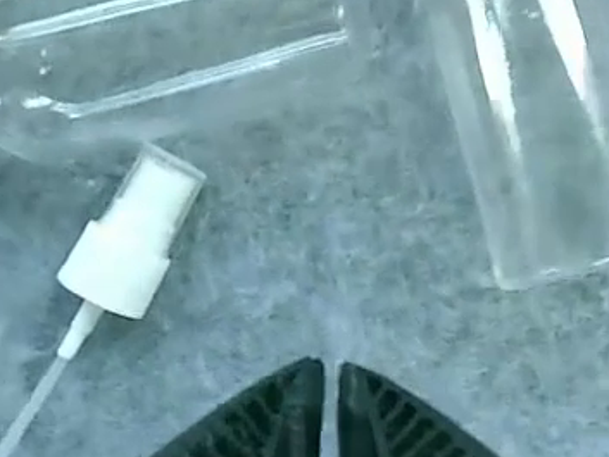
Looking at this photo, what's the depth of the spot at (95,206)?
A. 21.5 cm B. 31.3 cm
A.

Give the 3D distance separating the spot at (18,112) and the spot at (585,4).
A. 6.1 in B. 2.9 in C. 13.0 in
A.

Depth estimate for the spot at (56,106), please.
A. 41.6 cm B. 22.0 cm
B.

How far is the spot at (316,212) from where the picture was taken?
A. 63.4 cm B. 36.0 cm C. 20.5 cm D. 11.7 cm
C.

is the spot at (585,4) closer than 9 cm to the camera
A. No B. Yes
A.

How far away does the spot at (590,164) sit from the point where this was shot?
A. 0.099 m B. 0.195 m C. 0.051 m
B.

